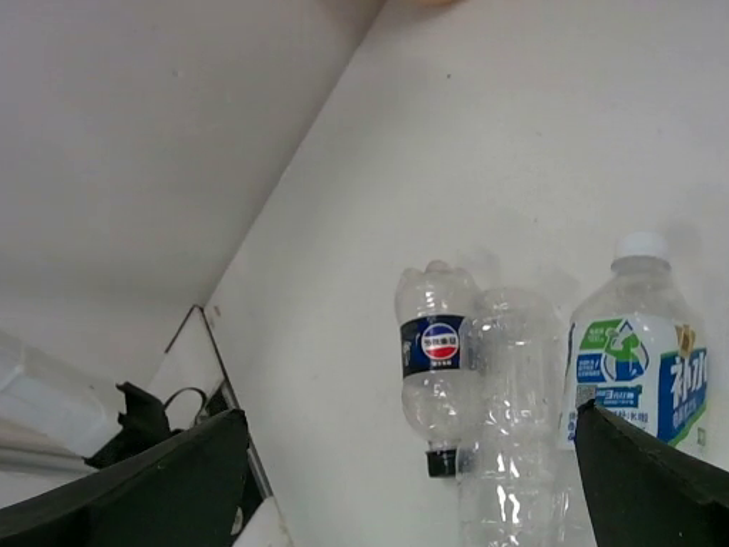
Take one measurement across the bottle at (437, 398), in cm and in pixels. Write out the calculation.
True span ≈ 15.6 cm
Edge pixels: (437, 261), (437, 476)
Span in pixels = 476 - 261 = 215 px
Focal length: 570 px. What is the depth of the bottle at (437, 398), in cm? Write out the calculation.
Depth = focal length * true span / span in pixels = 570 * 15.6 / 215 = 41.4 cm
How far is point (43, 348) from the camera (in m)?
0.781
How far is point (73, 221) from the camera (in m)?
0.710
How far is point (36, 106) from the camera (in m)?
0.631
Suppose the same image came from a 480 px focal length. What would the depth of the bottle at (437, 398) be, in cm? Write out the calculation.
Depth = focal length * true span / span in pixels = 480 * 15.6 / 215 = 34.8 cm
